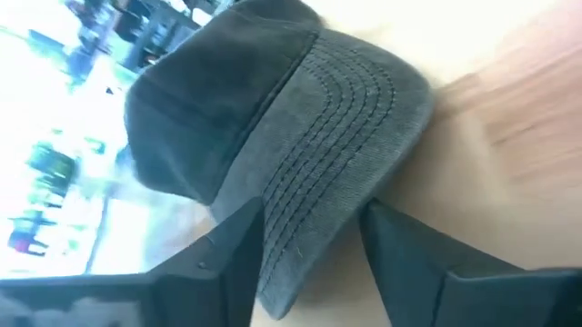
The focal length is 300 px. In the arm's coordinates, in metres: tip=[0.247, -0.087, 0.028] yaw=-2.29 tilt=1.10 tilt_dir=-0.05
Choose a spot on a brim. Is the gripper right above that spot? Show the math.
Brim: at (317, 226)
Going straight down, the gripper lands at: (336, 218)
Error right in the image ≈ -0.009 m
Error up in the image ≈ -0.002 m
Image right, in the arm's axes = (cos(yaw), sin(yaw)) = (cos(-2.29), sin(-2.29)) = (-0.659, -0.752)
Image up, in the arm's axes = (-sin(yaw), cos(yaw)) = (0.752, -0.659)
Move = error right × image right + error up × image up = -0.009 × (-0.659, -0.752) + (-0.002) × (0.752, -0.659) = (0.004, 0.008) m
Goal = tip + move = (0.247, -0.087) + (0.004, 0.008) = (0.251, -0.079) m
Length of the move = √(0.004² + 0.008²) = 0.009 m
Lined up (within 0.02 m)? 0.009 < 0.02, so yes
